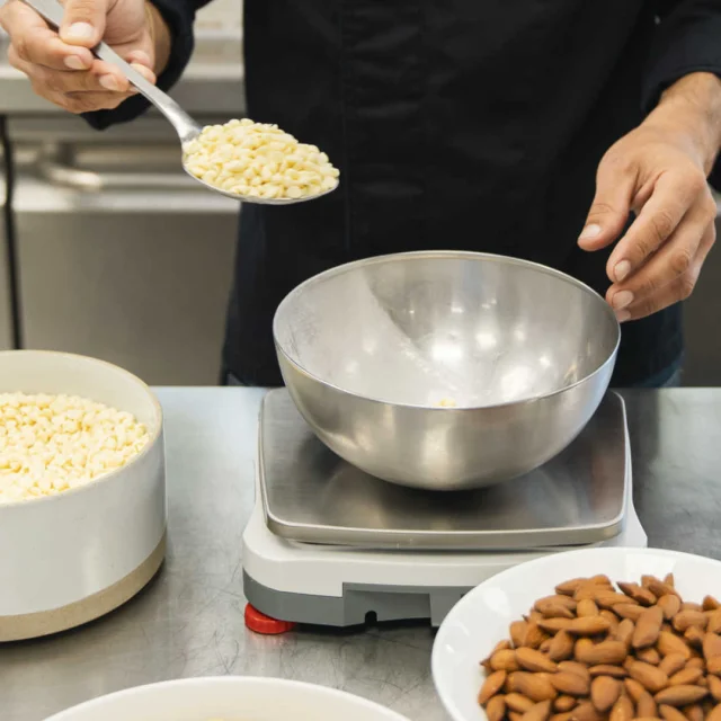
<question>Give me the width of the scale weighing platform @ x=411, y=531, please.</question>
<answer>7.9 inches</answer>
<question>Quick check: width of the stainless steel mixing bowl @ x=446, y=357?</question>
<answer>7.5 inches</answer>
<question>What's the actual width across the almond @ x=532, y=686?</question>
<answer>0.4 inches</answer>
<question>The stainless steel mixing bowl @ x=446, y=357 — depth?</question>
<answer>41.1 inches</answer>
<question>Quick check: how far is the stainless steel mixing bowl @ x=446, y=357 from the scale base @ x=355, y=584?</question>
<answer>7.5 inches</answer>
